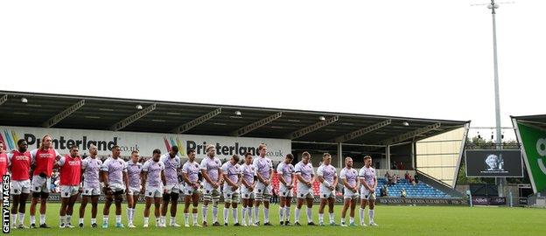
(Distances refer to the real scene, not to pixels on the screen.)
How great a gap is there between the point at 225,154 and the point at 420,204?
1658cm

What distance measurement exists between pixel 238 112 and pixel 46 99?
14.3 meters

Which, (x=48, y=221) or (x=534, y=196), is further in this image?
(x=534, y=196)

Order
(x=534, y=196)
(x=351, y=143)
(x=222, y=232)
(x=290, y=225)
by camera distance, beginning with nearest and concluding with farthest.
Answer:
(x=222, y=232)
(x=290, y=225)
(x=534, y=196)
(x=351, y=143)

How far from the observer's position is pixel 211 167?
22.2m

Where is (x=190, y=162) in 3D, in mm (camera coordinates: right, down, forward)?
(-2456, 1312, 21969)

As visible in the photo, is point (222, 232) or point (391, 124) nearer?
point (222, 232)

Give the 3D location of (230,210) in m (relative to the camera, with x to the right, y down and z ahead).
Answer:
(-2.00, 4.34, 34.78)

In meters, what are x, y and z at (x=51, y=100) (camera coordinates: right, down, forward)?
(-15.25, -1.23, 50.84)

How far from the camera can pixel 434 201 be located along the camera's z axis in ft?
197

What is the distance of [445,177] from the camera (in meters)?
69.8

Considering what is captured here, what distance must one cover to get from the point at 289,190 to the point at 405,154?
52.3m

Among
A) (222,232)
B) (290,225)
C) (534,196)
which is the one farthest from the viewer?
(534,196)

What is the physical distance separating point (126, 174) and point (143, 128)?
4254 cm

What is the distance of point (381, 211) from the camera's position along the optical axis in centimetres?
4059

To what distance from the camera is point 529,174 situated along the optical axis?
215 feet

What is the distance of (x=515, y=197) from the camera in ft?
204

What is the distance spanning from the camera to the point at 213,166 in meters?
22.2

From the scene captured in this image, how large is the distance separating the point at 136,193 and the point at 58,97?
31.2 m

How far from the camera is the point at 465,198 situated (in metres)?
61.5

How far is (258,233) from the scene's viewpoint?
18438mm

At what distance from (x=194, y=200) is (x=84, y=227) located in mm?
3286

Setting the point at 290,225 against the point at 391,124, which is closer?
the point at 290,225
